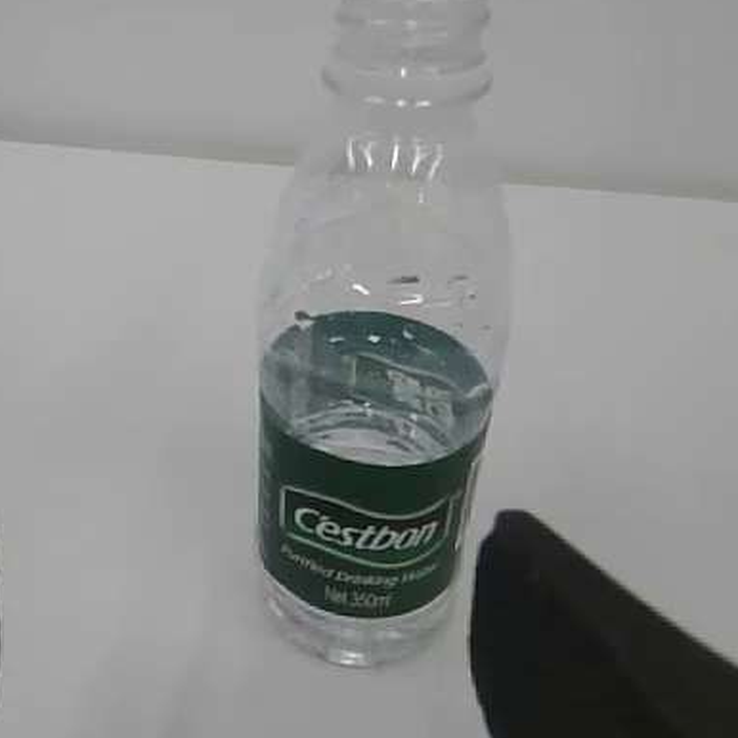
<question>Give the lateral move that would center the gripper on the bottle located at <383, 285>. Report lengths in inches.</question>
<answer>Estimate: 1.4 inches to the right.</answer>
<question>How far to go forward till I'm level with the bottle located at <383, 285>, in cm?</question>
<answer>Approx. 8.6 centimetres.</answer>
